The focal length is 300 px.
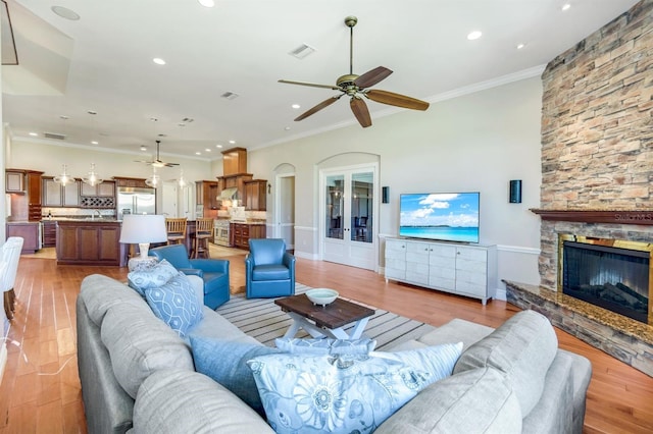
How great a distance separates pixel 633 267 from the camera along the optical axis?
10.0 ft

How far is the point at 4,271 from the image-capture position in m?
2.67

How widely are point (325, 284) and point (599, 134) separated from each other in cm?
416

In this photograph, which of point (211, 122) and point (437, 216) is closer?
point (437, 216)

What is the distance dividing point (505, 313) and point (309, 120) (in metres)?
5.09

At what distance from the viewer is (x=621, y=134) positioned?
10.3ft

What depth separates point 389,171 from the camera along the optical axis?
590 cm

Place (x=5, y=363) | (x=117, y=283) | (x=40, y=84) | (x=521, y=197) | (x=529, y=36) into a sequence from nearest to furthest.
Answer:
(x=117, y=283), (x=5, y=363), (x=529, y=36), (x=521, y=197), (x=40, y=84)

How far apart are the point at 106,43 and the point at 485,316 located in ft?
18.6

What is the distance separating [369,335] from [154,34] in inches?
160

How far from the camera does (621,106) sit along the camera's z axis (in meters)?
3.13

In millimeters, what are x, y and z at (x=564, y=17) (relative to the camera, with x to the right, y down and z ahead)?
(2429, -2034, 3104)

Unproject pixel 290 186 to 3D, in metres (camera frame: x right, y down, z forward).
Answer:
(-1.08, -0.89, 9.05)

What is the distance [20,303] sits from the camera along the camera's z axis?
4.03 m

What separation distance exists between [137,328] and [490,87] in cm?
518

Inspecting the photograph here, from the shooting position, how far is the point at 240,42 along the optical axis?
3.57m

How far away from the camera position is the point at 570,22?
3.19 m

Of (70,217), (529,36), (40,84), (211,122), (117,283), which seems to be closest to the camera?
(117,283)

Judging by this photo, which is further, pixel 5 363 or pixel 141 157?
pixel 141 157

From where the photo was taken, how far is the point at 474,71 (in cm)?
425

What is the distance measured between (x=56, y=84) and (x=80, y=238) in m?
3.08

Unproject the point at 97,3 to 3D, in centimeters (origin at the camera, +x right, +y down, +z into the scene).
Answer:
(-220, -206, 293)

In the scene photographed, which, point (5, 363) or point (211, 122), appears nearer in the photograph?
point (5, 363)
